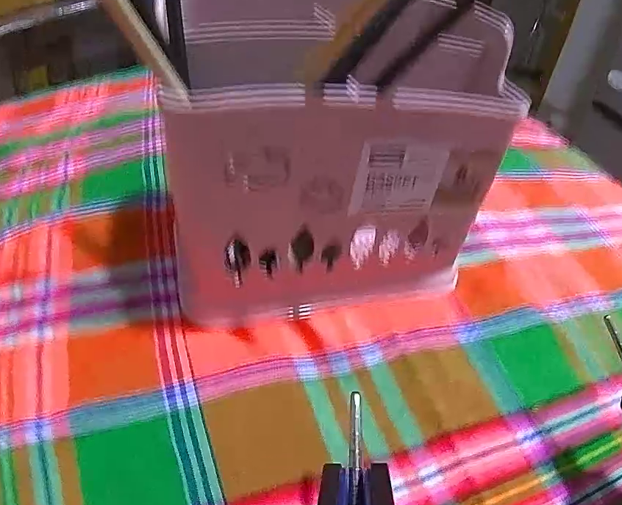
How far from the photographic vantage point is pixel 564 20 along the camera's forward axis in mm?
2431

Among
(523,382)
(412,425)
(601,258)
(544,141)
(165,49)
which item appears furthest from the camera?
(544,141)

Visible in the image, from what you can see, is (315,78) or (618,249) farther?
(618,249)

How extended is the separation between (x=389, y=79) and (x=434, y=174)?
5.0 centimetres

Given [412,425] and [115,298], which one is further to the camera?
[115,298]

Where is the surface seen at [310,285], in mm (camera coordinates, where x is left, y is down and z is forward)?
(0, 16, 211)

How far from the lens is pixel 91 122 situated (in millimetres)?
350

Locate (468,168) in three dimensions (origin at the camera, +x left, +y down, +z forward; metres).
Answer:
(-0.066, -0.039, 0.186)

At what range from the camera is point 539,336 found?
217 millimetres

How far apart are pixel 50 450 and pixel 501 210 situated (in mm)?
306

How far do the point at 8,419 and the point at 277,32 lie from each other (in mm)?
195

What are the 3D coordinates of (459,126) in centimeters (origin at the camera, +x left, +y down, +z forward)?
(-5.7, -5.2, 16.8)

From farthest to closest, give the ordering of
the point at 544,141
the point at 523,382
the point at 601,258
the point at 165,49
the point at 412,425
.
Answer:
the point at 544,141 > the point at 601,258 > the point at 523,382 > the point at 412,425 > the point at 165,49

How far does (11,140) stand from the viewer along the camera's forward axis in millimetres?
334

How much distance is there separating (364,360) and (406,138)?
98 mm

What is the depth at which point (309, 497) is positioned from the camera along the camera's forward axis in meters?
0.148

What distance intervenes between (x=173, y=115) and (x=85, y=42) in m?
1.491

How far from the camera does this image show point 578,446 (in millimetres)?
169

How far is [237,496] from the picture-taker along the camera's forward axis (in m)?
0.145

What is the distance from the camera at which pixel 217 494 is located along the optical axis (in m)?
0.146

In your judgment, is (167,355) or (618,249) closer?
(167,355)

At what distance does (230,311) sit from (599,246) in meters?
0.263

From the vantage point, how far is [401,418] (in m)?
0.176
